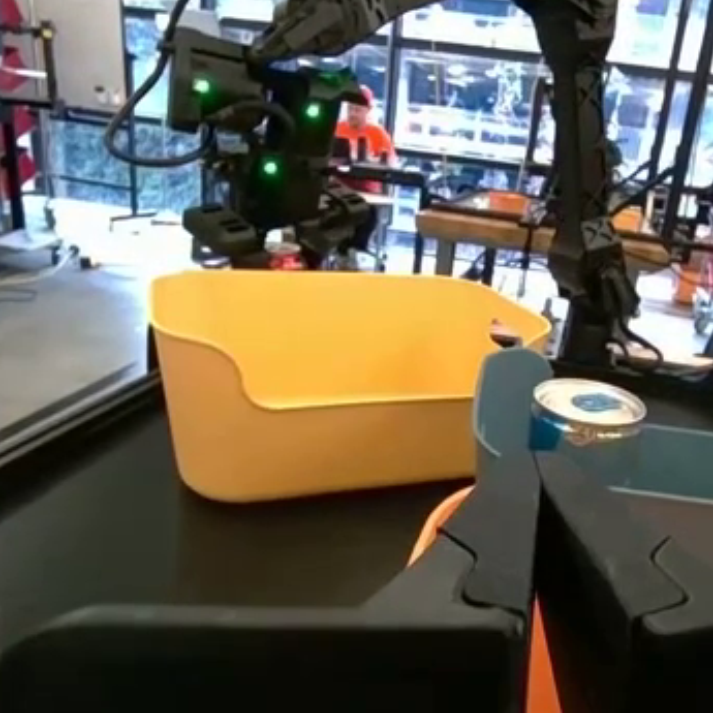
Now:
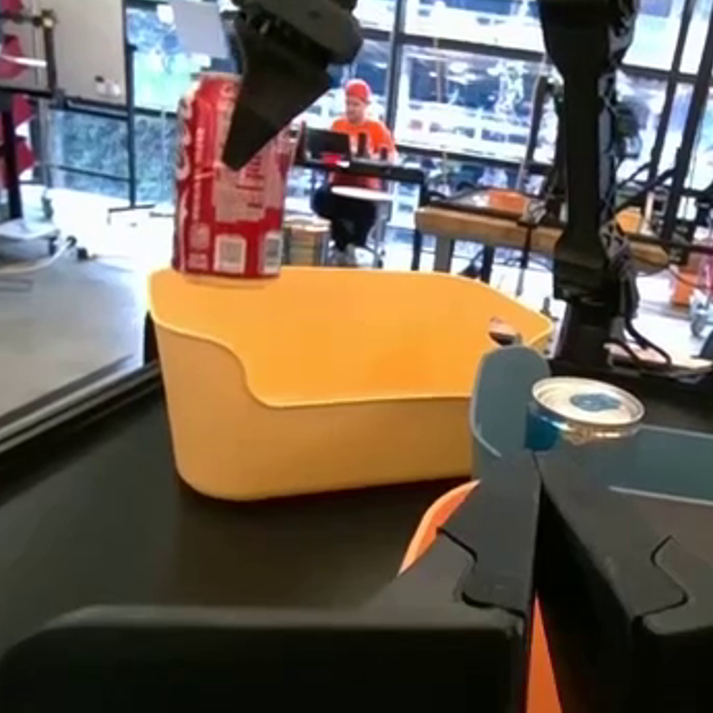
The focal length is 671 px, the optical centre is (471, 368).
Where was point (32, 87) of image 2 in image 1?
[32, 98]
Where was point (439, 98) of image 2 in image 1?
[437, 101]
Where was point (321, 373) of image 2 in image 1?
[324, 378]
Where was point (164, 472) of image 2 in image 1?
[168, 476]
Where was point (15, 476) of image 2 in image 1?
[20, 486]
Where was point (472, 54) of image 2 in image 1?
[469, 57]
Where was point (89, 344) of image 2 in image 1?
[94, 352]
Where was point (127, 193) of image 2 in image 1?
[128, 201]
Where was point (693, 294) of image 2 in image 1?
[696, 292]
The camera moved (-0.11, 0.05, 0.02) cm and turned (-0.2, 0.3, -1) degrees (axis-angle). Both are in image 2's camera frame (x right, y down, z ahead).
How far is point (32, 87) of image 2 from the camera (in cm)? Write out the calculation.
Match in image 1: (32, 98)
Lens distortion: too large to triangulate
Depth ~ 362.5 cm
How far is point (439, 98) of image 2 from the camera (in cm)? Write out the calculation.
Match in image 1: (437, 101)
Lens distortion: small
Without the rotation = (437, 101) rotated by (0.2, -0.3, 1) degrees = (438, 98)
Shift in x = 438 - 439 = -1 px, too small to triangulate
Depth ~ 418.1 cm
